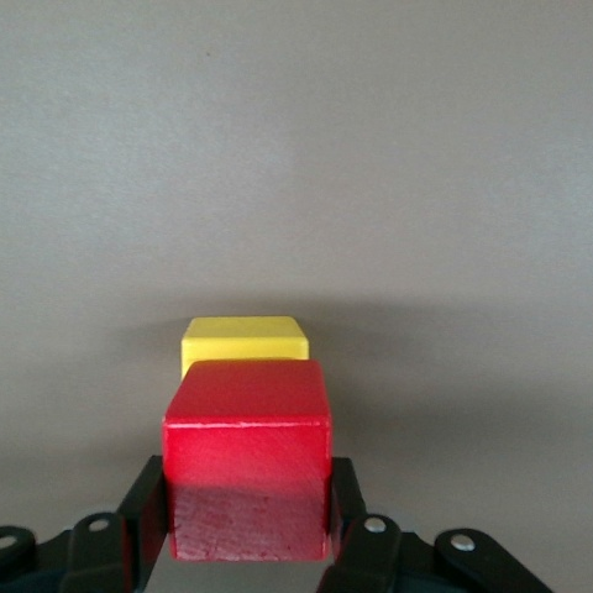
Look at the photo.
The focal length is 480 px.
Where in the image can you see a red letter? I don't see a red letter.
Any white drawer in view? No
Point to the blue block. I can't spot any blue block.
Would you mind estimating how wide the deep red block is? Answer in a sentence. The breadth of the deep red block is about 50 millimeters.
